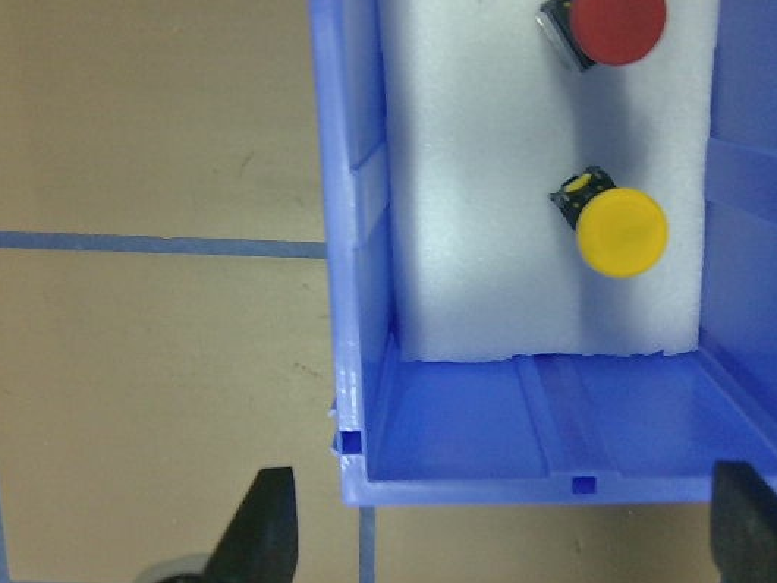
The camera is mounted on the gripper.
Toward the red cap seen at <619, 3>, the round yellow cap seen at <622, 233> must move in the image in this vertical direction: up.
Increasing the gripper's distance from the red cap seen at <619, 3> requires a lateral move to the left.
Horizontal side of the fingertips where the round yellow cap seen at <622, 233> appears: right
